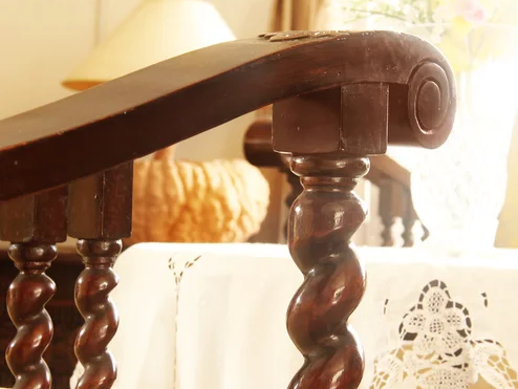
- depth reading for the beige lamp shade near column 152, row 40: 224 centimeters
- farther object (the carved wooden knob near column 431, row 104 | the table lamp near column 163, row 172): the table lamp
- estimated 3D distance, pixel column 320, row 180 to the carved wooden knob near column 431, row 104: 11 centimeters
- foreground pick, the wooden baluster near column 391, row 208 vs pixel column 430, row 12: pixel column 430, row 12
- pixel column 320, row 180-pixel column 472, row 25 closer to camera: pixel column 320, row 180
